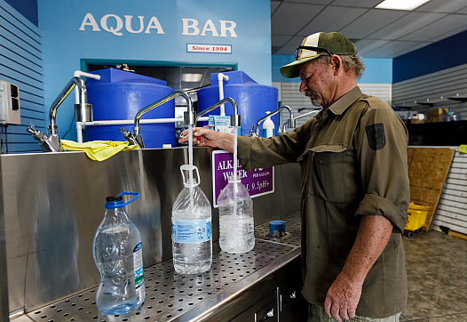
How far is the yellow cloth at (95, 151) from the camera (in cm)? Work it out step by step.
Edges: (61, 146), (138, 147)
Actual size ~ 28.5 cm
Size in the image = sqrt((138 - 61)**2 + (147 - 146)**2) = 77 px
Focal length ~ 310 px
Depth = focal length * actual size / size in the image = 310 * 28.5 / 77 = 114.7 cm
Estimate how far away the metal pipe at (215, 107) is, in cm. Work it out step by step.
Edges: (196, 115), (238, 117)
Actual size ~ 20.4 cm
Size in the image = sqrt((238 - 196)**2 + (117 - 115)**2) = 42 px
Depth = focal length * actual size / size in the image = 310 * 20.4 / 42 = 150.6 cm
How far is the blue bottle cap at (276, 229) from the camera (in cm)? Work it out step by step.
Edges: (268, 228), (285, 228)
Actual size ~ 9.5 cm
Size in the image = 285 - 268 = 17 px
Depth = focal length * actual size / size in the image = 310 * 9.5 / 17 = 173.2 cm
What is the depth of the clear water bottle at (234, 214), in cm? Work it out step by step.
Edges: (234, 175), (237, 253)
Actual size ~ 40.3 cm
Size in the image = sqrt((237 - 234)**2 + (253 - 175)**2) = 78 px
Depth = focal length * actual size / size in the image = 310 * 40.3 / 78 = 160.2 cm
